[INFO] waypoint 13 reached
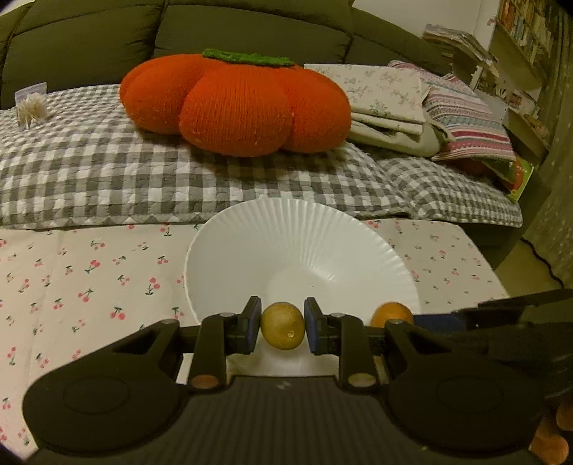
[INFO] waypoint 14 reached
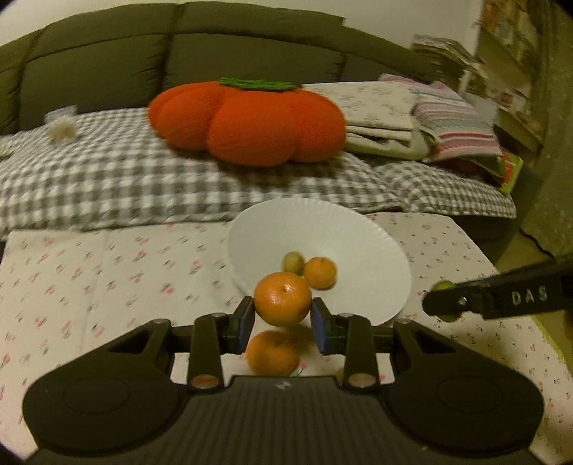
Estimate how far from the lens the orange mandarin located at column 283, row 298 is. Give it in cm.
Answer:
Roughly 14.3 centimetres.
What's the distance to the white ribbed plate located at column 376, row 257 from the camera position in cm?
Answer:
Roughly 32.4 centimetres.
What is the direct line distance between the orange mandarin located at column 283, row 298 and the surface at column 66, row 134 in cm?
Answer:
Roughly 56.4 centimetres.
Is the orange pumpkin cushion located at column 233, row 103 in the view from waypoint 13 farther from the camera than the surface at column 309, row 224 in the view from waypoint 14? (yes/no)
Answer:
No.
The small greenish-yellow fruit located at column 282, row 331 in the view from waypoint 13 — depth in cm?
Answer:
Roughly 13.5 centimetres.
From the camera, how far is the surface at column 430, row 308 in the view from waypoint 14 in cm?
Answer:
Roughly 16.5 centimetres.
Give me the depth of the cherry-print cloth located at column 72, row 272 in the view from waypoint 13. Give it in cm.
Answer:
Roughly 20.6 centimetres.
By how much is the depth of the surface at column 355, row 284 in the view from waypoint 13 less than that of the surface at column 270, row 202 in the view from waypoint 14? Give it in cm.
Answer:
8.7 centimetres.
